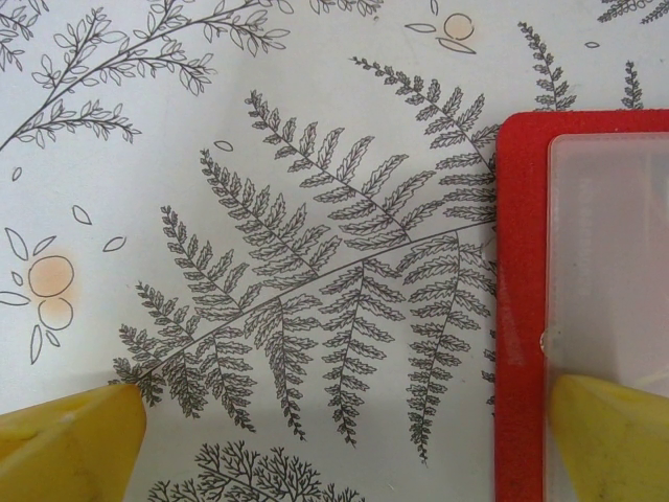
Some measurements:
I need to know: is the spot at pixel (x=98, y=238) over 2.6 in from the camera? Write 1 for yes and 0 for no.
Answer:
1
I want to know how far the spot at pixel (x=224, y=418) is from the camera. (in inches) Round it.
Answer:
Roughly 4 in
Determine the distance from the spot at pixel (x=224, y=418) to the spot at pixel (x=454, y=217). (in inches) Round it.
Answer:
Roughly 3 in
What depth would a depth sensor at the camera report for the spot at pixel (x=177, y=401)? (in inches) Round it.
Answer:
Roughly 4 in
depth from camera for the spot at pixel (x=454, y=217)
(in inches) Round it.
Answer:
Roughly 4 in
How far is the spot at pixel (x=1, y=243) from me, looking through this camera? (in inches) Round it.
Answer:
Roughly 4 in
